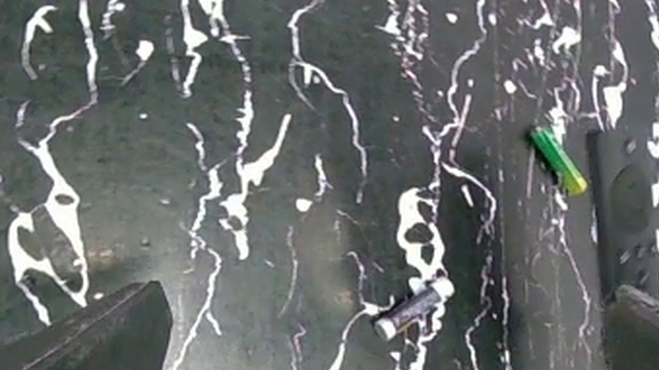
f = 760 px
What distance lies between the green battery seen at (574, 185) and the tips of the gripper?
A: 28 centimetres B: 43 centimetres
A
